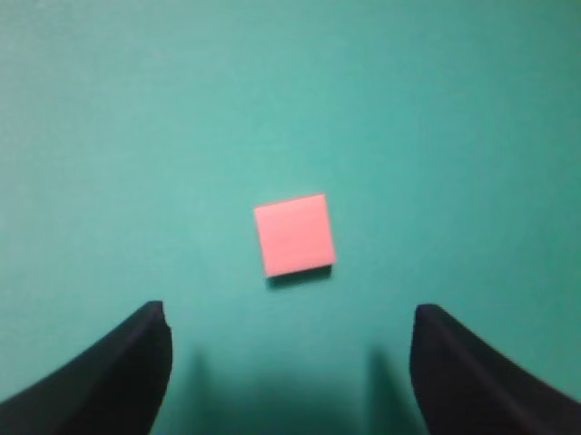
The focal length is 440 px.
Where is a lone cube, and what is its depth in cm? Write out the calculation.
Location: (293, 236)
Edge pixels: (259, 241), (331, 228)
Apparent size = sqrt((331 - 259)^2 + (241 - 228)^2) = 73 px
Actual size: about 3.0 cm
Distance = focal length * actual size / apparent size = 440 * 3.0 / 73 = 18.1 cm
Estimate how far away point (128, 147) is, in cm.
21.3
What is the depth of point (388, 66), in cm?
21.3
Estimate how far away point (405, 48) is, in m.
0.214
